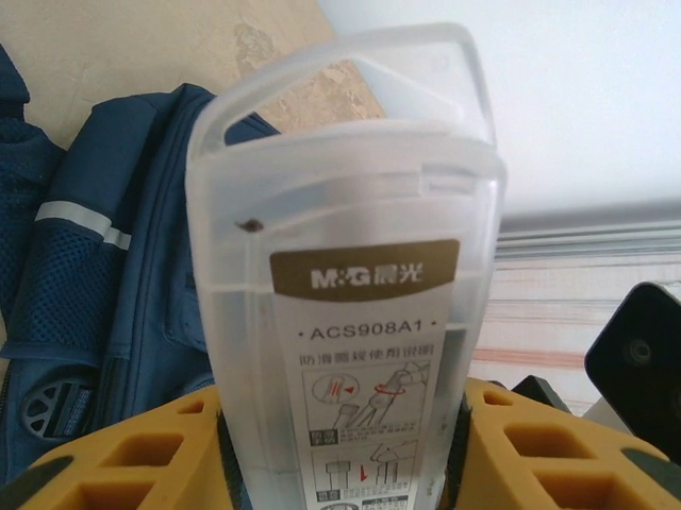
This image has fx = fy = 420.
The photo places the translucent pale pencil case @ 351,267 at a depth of 6.1 cm.
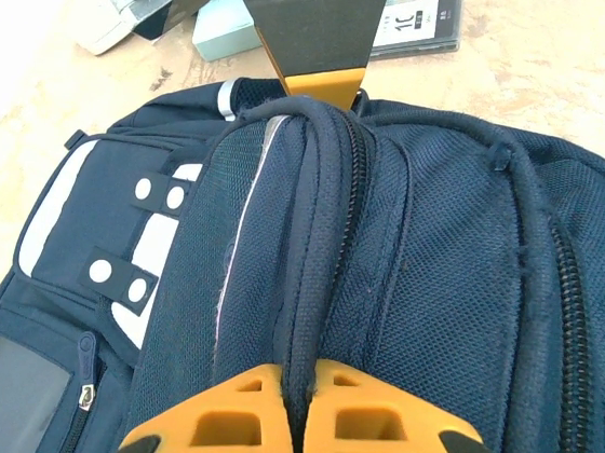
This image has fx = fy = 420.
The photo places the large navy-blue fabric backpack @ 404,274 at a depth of 10.6 cm.
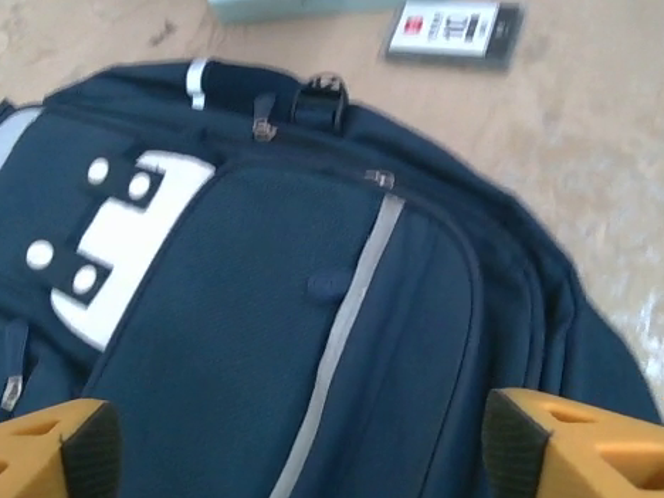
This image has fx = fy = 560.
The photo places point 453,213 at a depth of 25.4 cm.
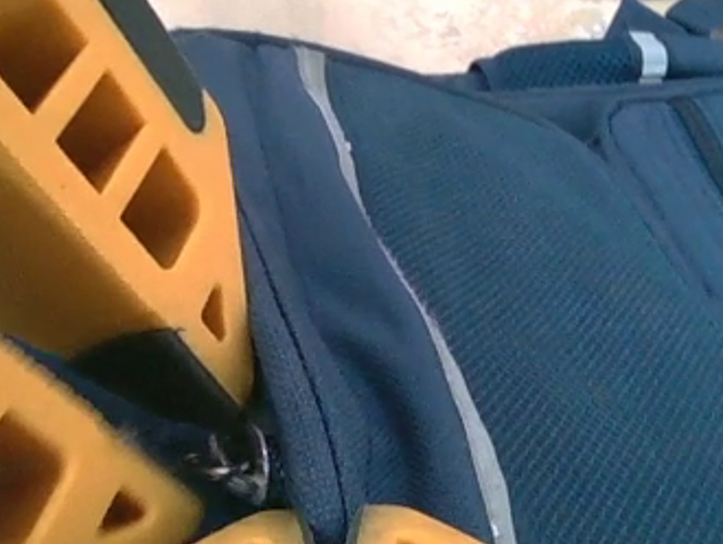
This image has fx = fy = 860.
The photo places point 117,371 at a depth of 9.2 cm.
